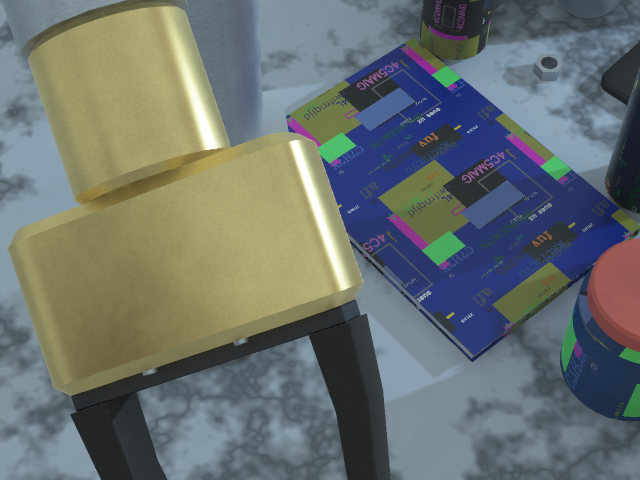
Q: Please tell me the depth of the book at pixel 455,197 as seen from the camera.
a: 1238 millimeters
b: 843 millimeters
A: b
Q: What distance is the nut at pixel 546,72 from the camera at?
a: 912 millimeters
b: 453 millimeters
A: a
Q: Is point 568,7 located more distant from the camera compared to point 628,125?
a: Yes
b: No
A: a
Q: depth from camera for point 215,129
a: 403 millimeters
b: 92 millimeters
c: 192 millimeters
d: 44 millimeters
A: a
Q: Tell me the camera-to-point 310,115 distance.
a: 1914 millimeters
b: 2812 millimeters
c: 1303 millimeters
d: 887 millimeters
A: d
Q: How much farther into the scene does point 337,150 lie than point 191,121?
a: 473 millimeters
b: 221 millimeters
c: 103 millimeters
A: a
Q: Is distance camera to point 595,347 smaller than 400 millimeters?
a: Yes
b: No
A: b
